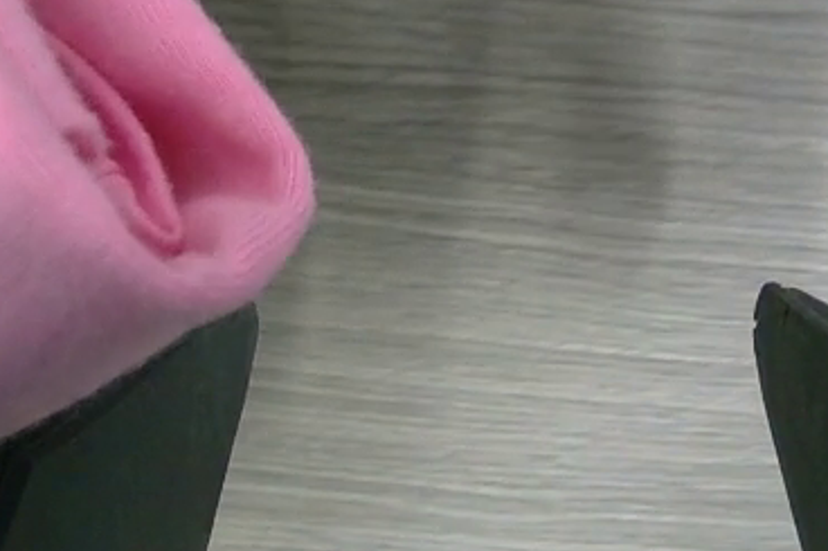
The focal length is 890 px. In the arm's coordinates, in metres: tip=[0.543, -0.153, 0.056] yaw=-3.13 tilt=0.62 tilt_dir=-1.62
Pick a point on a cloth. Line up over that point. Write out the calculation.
Cloth: at (52, 178)
Where the gripper would land: (496, 236)
Offset right in the picture ~ -0.053 m
Offset up in the picture ~ 0.032 m
Picture right, in the arm's axes = (cos(yaw), sin(yaw)) = (cos(-3.13), sin(-3.13)) = (-1.000, -0.012)
Picture up, in the arm's axes = (-sin(yaw), cos(yaw)) = (0.012, -1.000)
Move = offset right * picture right + offset up * picture up = -0.053 * (-1.000, -0.012) + 0.032 * (0.012, -1.000) = (0.053, -0.031) m
New position = tip + move = (0.543, -0.153) + (0.053, -0.031) = (0.596, -0.184) m
Length of the move = sqrt(0.053**2 + (-0.031)**2) = 0.061 m
Lined up before the move (within 0.02 m)? 0.061 >= 0.02, so no
